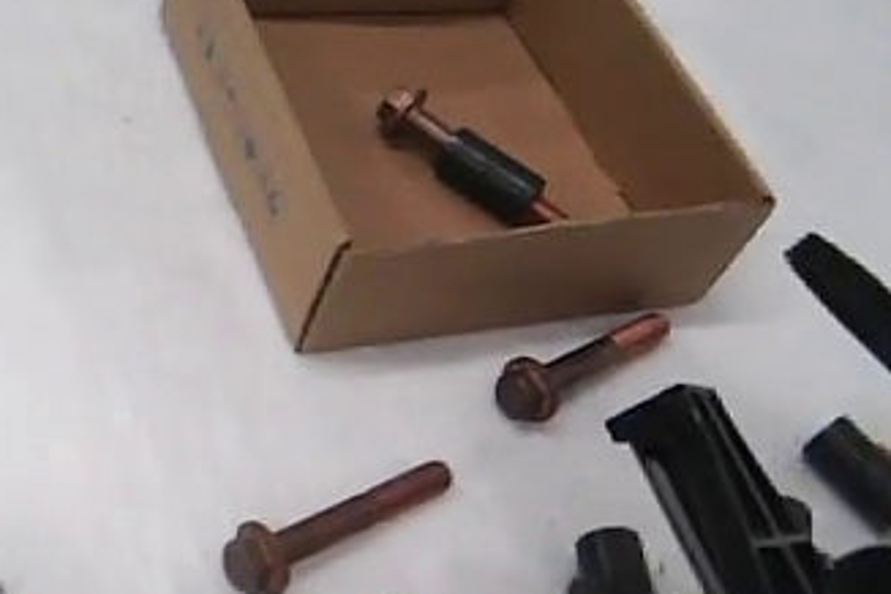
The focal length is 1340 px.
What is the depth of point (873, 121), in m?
0.551
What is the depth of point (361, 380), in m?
0.400
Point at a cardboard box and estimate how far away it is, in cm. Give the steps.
Position in the image: (513, 279)
Edges: (205, 134), (686, 70)
Size in the image = √((686 − 205)² + (134 − 70)²) = 485 px
Actual size ≈ 16.0 cm
Depth = focal length × actual size / size in the image = 1340 × 16.0 / 485 = 44.2 cm
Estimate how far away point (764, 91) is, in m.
0.547
